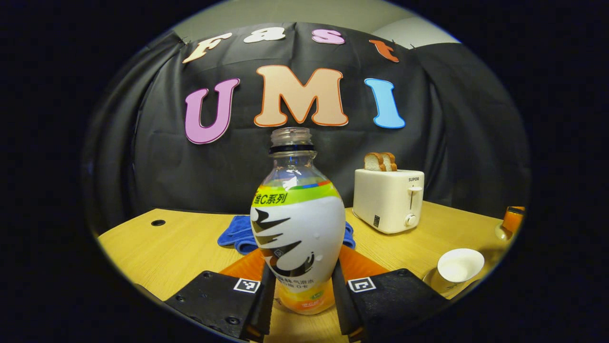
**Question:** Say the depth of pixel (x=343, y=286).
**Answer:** 6.4 centimeters

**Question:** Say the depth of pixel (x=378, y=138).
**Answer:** 61.3 centimeters

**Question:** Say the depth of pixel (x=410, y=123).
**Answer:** 59.7 centimeters

